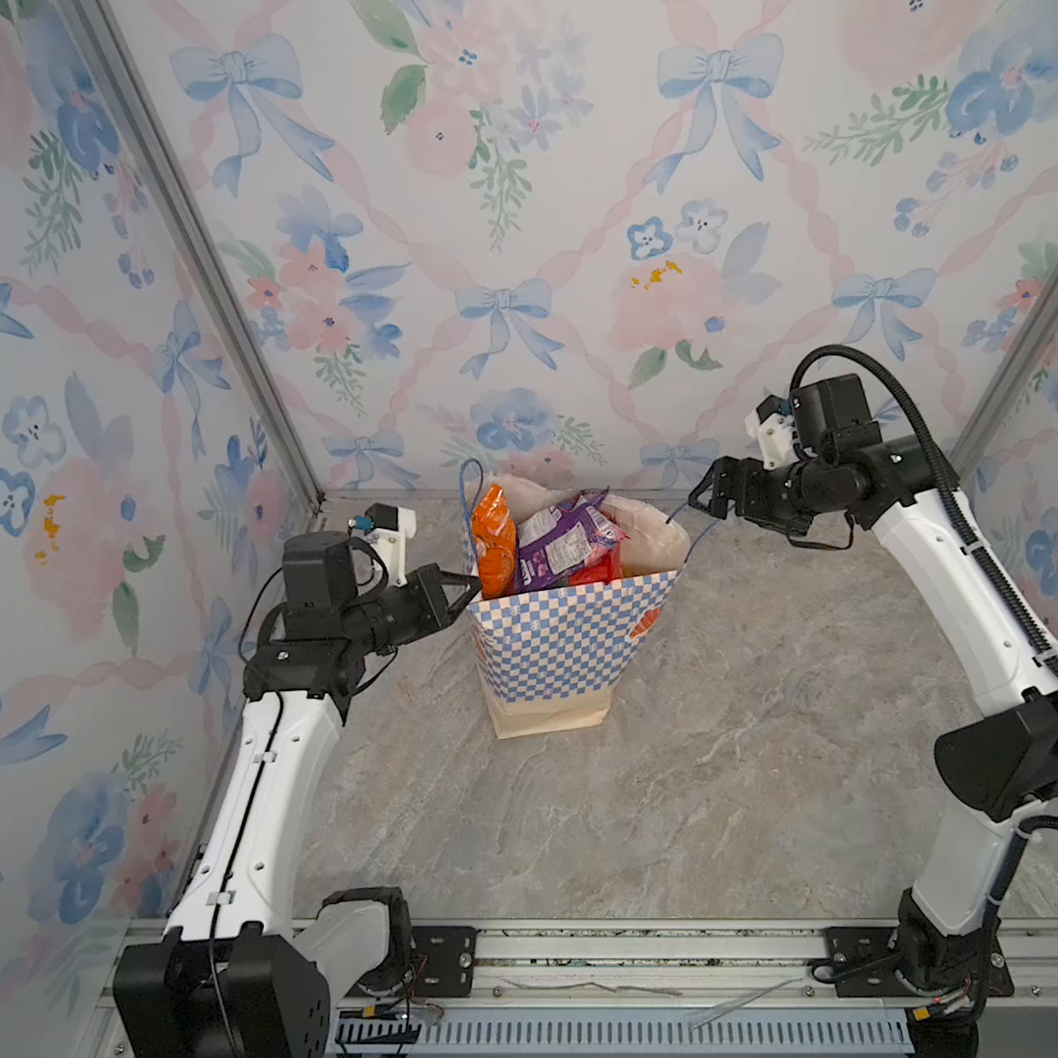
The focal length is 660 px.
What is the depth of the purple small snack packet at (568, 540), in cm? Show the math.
Actual span ≈ 14.0 cm
Edges: (519, 562), (617, 518)
Span in the image = sqrt((617 - 519)^2 + (562 - 518)^2) = 107 px
Depth = focal length * actual span / span in the image = 660 * 14.0 / 107 = 86.4 cm
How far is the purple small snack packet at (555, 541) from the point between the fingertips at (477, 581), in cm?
12.6
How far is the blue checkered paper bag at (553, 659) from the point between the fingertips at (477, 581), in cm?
13.8
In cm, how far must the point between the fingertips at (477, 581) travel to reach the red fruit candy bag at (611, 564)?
16.2
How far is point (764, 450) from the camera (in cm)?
72.3
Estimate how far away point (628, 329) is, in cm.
101.7
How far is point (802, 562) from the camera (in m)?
1.14
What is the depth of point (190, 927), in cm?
39.7
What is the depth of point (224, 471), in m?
0.99
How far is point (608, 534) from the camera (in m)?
0.80
